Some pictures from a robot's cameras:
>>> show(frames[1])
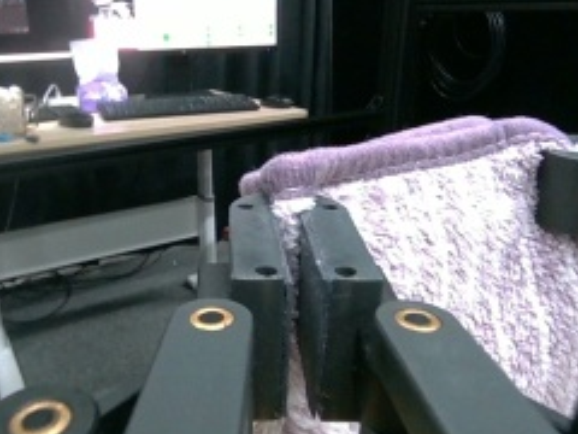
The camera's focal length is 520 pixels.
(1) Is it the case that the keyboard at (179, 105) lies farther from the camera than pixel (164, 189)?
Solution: Nope.
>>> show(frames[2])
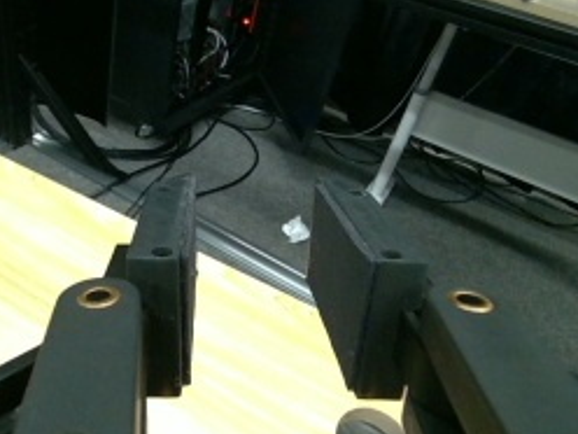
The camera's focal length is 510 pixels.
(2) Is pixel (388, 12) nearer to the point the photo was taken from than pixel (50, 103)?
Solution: Nope.
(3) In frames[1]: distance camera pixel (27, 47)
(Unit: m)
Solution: 1.4 m.
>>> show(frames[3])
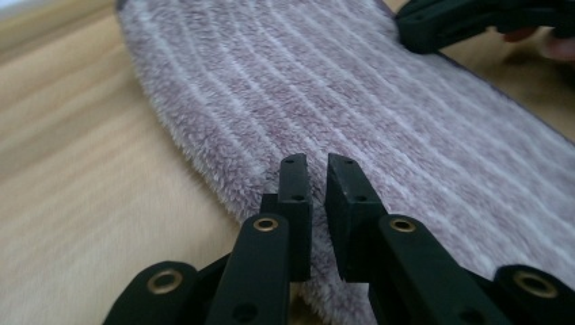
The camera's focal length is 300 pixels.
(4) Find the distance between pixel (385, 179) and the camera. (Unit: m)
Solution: 0.1 m.
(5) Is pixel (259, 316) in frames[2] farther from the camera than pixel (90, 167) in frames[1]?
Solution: Nope.
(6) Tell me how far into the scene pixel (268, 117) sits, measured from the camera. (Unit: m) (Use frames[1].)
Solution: 1.4 m.
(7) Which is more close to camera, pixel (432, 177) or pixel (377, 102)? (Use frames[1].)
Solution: Pixel (432, 177).
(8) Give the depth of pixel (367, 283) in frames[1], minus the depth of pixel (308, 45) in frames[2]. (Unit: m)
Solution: -1.5 m.
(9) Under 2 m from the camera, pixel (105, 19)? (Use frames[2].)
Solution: Yep.
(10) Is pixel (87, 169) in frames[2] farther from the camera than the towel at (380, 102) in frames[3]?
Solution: Yep.
